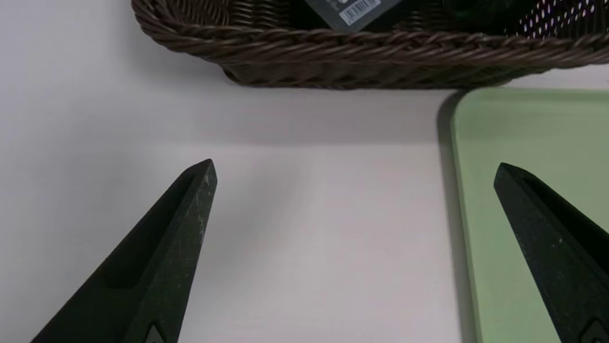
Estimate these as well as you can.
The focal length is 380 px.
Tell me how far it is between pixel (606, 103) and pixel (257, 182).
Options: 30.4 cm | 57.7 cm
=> 30.4 cm
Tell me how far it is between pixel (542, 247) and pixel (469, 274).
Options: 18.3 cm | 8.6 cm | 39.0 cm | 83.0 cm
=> 18.3 cm
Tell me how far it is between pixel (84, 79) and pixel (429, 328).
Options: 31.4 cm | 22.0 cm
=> 31.4 cm
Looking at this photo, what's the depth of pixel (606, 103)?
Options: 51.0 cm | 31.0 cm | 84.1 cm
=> 31.0 cm
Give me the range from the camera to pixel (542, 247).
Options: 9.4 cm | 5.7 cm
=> 9.4 cm
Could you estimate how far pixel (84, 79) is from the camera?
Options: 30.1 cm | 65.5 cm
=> 30.1 cm
